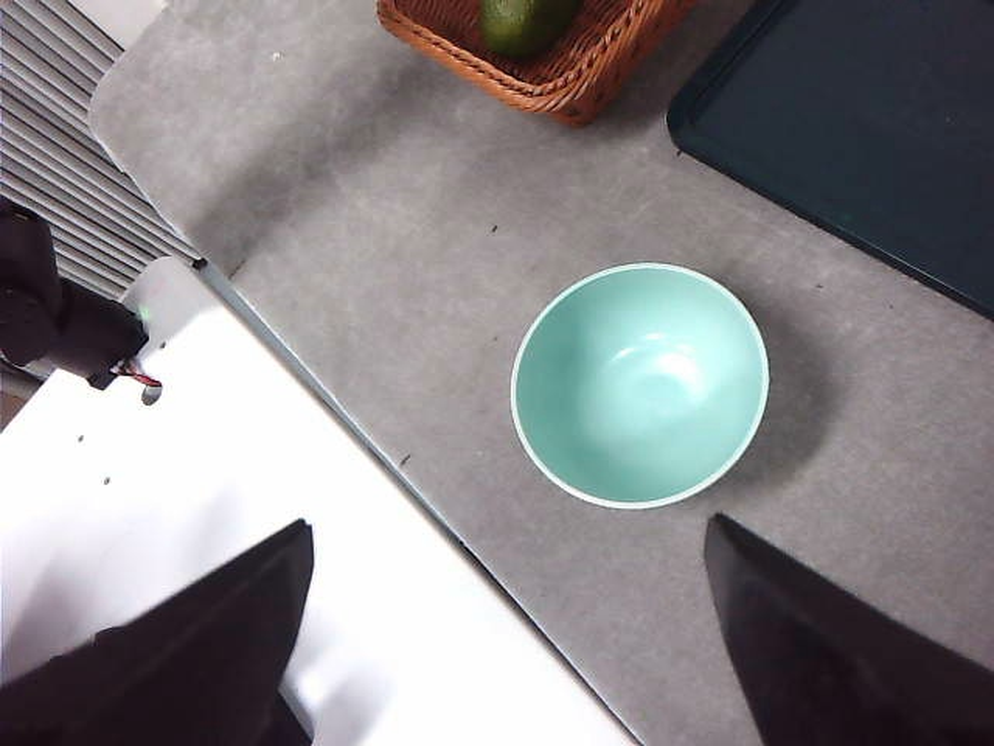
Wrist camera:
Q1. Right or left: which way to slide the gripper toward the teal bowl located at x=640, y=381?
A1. Right

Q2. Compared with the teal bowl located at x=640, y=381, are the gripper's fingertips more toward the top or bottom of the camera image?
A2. Bottom

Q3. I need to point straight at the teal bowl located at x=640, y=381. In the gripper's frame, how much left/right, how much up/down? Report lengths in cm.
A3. 7.0 centimeters to the right and 6.9 centimeters down

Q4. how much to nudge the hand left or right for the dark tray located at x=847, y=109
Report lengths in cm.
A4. 18.5 centimeters to the right

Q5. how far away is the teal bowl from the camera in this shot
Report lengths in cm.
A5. Around 37.5 centimeters

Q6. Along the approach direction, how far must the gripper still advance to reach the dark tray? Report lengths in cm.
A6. Around 30.6 centimeters

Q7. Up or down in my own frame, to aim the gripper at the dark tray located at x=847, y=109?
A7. Up

